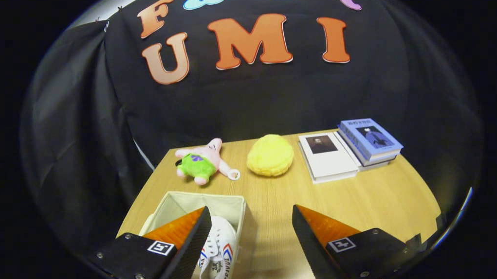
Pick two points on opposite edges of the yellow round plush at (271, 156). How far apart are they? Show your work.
Actual size ≈ 14.5 cm
Edge pixels: (250, 149), (292, 163)
Apparent size = √((292 - 250)² + (163 - 149)²) = 44 px
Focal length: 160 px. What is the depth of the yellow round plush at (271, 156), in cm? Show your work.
Depth = focal length × actual size / apparent size = 160 × 14.5 / 44 = 52.7 cm
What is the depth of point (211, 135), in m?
0.873
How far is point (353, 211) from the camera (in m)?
0.338
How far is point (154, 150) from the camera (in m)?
0.953
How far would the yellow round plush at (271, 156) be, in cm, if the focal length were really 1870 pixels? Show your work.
Depth = focal length × actual size / apparent size = 1870 × 14.5 / 44 = 616.2 cm
